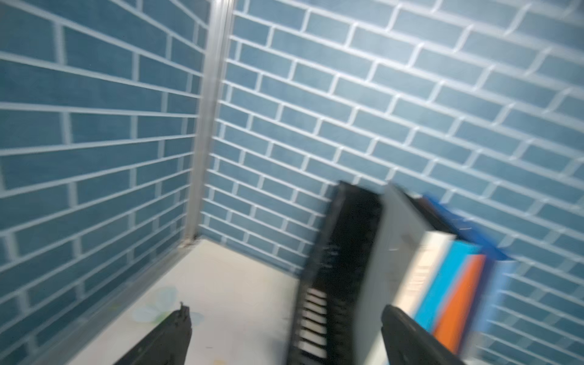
range to pixel x=126, y=296 (inches) = 15.5
depth reading for pixel x=447, y=131 (inches) = 16.1
pixel x=236, y=156 distance to camera (inches) = 20.3
true distance pixel x=126, y=296 to pixel x=413, y=162 (inches) = 24.9
pixel x=375, y=55 farther than pixel x=446, y=271 by (inches) = 7.0
